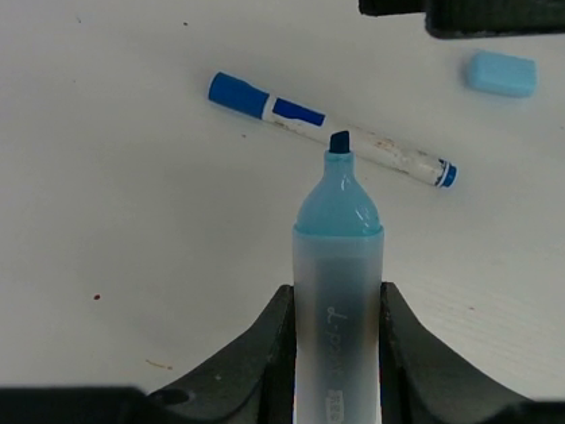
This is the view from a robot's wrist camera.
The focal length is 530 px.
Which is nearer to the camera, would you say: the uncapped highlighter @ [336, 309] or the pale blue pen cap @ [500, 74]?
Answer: uncapped highlighter
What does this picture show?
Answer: A gripper holds an uncapped light blue marker upright above a pale surface where a blue and white marker and a small light blue object are lying.
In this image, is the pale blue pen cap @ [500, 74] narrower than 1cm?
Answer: No.
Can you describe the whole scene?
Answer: Two dark gripper fingers hold a light blue marker with its dark tip exposed. Behind it, a white marker with a blue cap lies on a pale surface marked with a few small specks. A small light blue object sits at the upper right, near a black object that is partly out of view.
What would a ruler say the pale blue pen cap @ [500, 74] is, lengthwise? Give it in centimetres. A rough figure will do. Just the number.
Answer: 5
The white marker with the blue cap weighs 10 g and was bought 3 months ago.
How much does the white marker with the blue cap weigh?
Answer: 10 g
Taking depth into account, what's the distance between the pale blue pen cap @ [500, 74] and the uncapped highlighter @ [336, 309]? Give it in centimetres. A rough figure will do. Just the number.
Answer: 24
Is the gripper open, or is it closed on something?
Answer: The gripper is closed around a light blue marker.
